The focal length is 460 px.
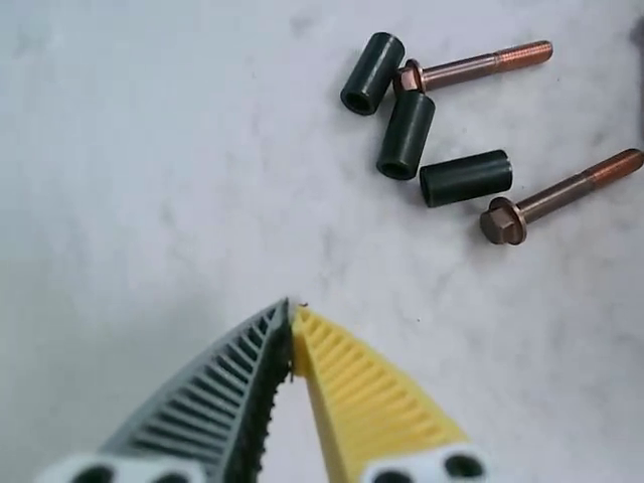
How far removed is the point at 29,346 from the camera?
17.8 cm

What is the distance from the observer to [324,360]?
107mm

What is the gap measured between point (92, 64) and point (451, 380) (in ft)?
0.67

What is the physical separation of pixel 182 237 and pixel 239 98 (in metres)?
0.07

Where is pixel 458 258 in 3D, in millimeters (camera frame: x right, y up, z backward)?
(56, -9, -176)

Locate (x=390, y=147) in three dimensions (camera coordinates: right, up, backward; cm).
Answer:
(3.0, 3.4, -17.7)

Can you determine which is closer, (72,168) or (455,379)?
(455,379)

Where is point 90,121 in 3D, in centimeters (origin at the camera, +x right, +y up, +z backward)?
(-9.8, 5.0, -20.1)

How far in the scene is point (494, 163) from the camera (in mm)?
170

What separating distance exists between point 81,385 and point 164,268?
0.05 metres

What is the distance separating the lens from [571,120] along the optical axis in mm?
188

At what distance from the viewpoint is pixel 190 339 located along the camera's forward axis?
0.17 meters

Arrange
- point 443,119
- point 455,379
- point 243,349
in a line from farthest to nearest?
point 443,119 → point 455,379 → point 243,349

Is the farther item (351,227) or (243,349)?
(351,227)

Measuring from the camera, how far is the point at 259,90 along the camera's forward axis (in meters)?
0.20

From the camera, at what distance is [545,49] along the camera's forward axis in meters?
0.19

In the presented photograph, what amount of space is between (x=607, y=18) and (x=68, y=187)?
0.799 feet

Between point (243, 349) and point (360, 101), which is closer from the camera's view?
point (243, 349)

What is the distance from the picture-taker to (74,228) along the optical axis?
189 millimetres

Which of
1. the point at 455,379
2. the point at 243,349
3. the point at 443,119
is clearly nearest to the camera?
the point at 243,349

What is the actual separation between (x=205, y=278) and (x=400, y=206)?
8.3cm

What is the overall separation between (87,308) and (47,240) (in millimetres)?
34

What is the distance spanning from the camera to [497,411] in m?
0.16
